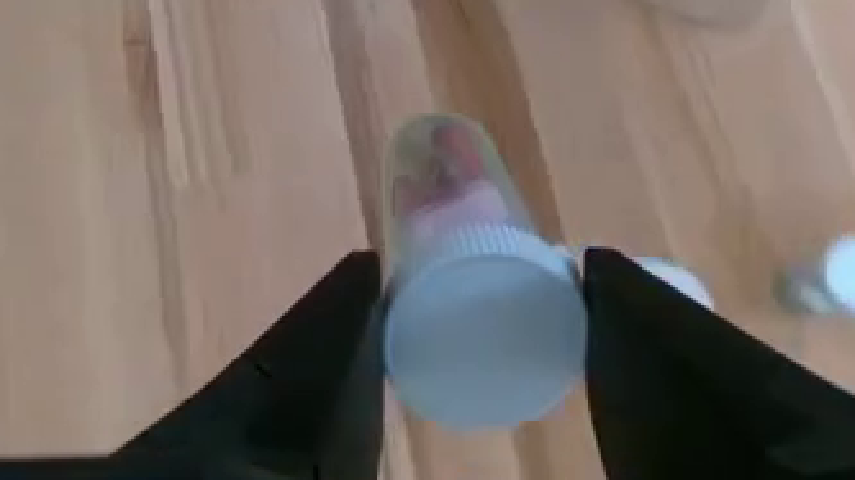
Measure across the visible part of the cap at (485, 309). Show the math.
Real size ≈ 2.5 cm
Edge pixels: (485, 227), (485, 427)
Size in the image = 427 − 227 = 200 px
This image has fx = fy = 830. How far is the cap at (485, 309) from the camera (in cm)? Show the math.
Depth = focal length × real size ÷ size in the image = 830 × 2.5 ÷ 200 = 10.4 cm
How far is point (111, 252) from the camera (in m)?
0.388
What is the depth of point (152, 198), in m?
0.394
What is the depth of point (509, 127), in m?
0.391
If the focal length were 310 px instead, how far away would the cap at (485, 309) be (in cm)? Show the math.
Depth = focal length × real size ÷ size in the image = 310 × 2.5 ÷ 200 = 3.9 cm
